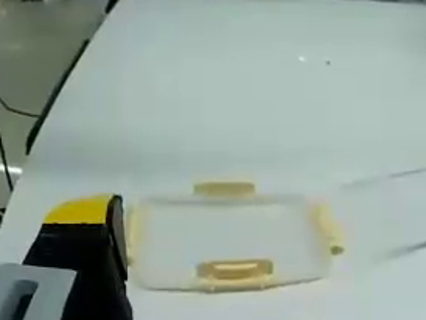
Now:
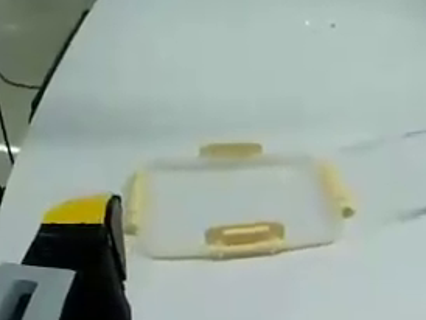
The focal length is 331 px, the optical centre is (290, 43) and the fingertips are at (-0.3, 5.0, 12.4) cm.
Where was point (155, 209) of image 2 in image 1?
[149, 242]
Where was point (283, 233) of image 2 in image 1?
[272, 270]
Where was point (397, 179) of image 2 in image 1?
[388, 217]
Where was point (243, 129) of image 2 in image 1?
[237, 165]
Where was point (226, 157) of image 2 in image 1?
[219, 196]
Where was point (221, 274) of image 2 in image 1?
[213, 306]
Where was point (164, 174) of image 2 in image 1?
[159, 209]
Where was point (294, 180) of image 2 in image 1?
[285, 219]
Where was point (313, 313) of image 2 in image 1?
out of view
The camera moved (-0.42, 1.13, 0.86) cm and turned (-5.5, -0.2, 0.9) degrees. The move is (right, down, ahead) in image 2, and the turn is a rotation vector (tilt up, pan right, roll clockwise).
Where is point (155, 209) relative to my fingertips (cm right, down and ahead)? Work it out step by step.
Same point in image 1: (149, 242)
Lens distortion: too large to triangulate
Depth ~ 24.7 cm
Right of the camera ~ -11.9 cm
Down from the camera ~ 14.6 cm
From the fingertips = (right, down, depth) - fingertips = (-11.9, 14.6, 24.7) - (-0.3, 5.0, 12.4) = (-11.6, 9.6, 12.3) cm
Between the fingers? no
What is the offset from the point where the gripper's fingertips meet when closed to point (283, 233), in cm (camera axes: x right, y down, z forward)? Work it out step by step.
Same point in image 1: (272, 270)
Lens distortion: too large to triangulate
Depth ~ 22.3 cm
Right of the camera ~ -0.5 cm
Down from the camera ~ 14.6 cm
From the fingertips = (right, down, depth) - fingertips = (-0.5, 14.6, 22.3) - (-0.3, 5.0, 12.4) = (-0.2, 9.6, 9.9) cm
Between the fingers? no
